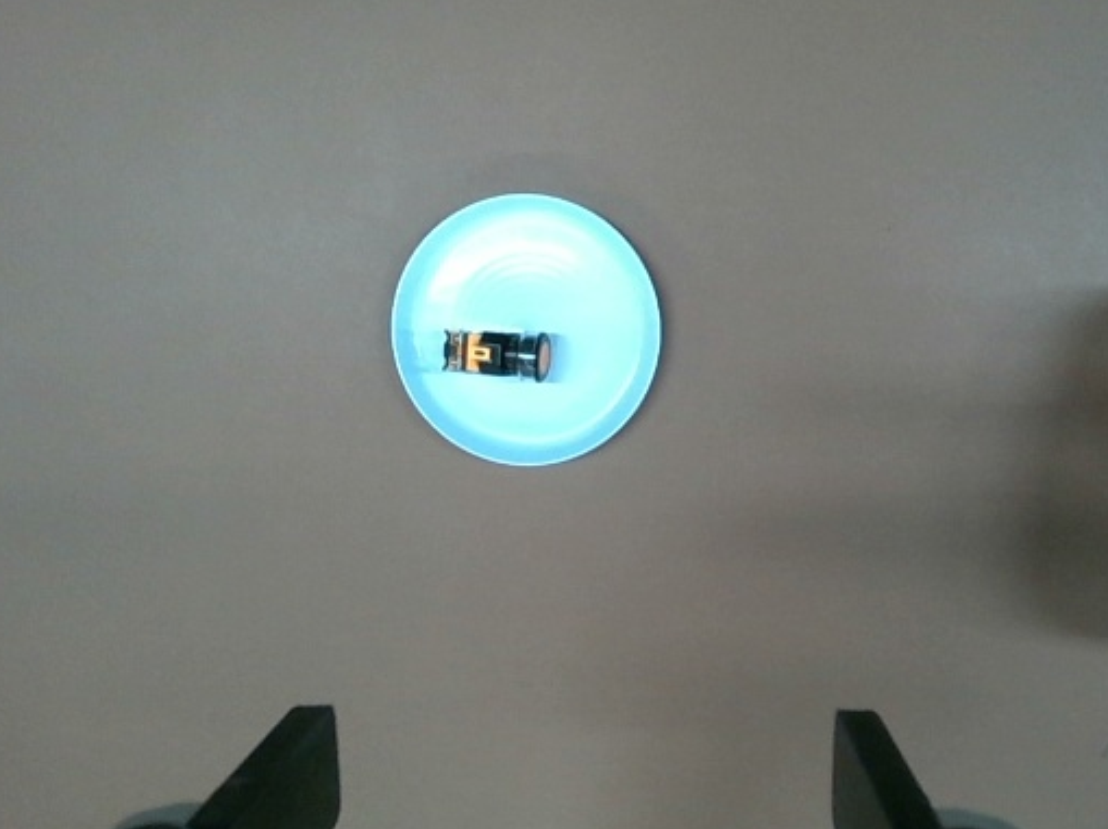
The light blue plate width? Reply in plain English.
Maybe 184 mm.

